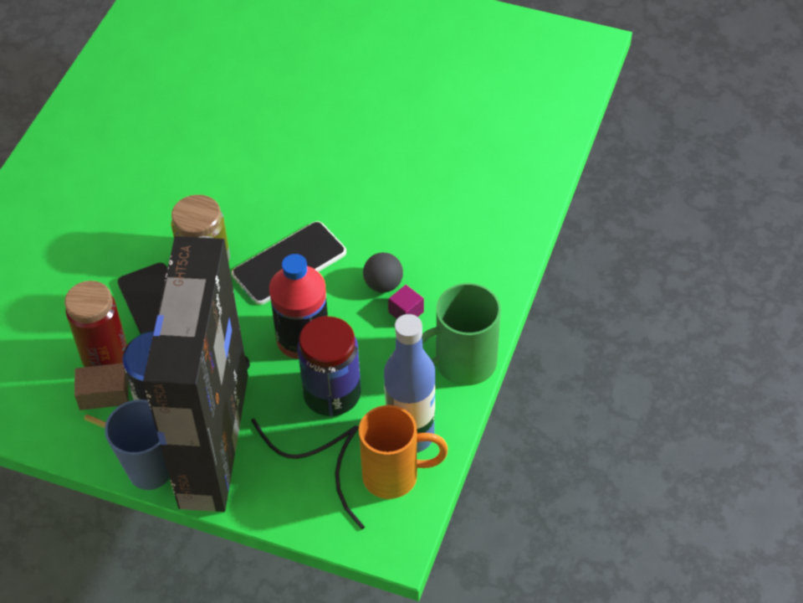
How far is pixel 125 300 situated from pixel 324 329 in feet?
1.07

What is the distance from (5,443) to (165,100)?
23.84 inches

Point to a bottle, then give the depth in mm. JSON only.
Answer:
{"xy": [411, 377], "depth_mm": 1724}

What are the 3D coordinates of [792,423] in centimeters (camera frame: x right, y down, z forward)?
(69.2, 21.5, 264.8)

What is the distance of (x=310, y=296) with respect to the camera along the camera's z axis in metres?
1.85

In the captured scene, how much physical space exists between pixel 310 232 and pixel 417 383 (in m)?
0.40

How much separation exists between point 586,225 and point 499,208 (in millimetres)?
874

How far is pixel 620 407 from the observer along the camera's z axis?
2.67 metres

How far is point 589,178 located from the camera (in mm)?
2994

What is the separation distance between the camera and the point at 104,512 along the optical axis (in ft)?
8.41

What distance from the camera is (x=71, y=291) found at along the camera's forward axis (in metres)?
1.84

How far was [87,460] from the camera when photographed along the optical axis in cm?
184.8

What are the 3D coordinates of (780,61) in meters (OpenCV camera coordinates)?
(0.807, -0.510, 3.182)

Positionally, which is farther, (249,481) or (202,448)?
(249,481)

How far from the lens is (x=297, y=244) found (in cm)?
203.5

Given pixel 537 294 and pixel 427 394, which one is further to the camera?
pixel 537 294

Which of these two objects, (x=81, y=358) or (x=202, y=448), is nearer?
(x=202, y=448)

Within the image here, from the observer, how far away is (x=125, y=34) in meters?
2.30
